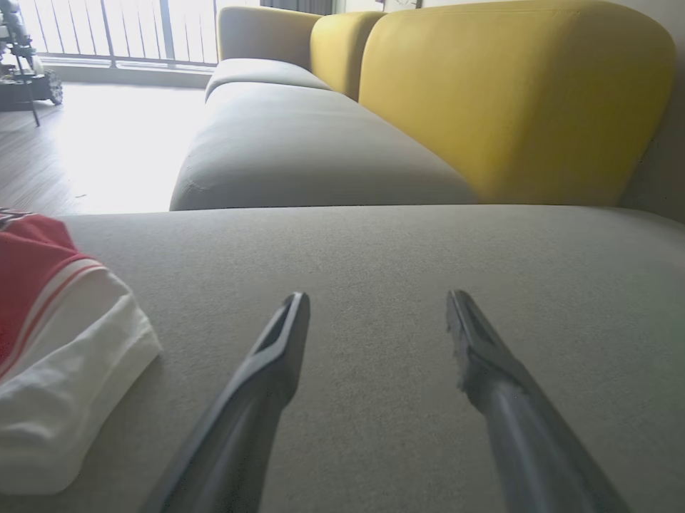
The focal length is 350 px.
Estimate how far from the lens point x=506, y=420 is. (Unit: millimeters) 64mm
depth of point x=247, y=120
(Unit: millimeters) 852mm
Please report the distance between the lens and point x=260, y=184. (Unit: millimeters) 588mm
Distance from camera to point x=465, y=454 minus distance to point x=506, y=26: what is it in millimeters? -504mm
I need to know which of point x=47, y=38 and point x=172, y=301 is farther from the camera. point x=47, y=38
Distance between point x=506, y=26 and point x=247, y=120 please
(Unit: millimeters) 594mm
